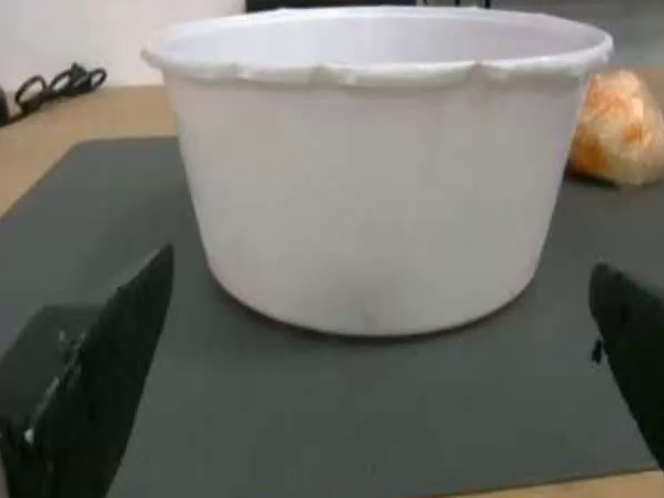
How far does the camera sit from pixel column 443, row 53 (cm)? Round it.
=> 38 centimetres
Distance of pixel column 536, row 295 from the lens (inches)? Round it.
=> 11 inches
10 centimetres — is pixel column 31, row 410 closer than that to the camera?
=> yep
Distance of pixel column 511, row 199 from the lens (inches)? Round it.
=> 9 inches
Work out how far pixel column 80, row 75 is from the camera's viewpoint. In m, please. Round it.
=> 0.70 metres
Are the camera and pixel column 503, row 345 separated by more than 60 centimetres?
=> nope
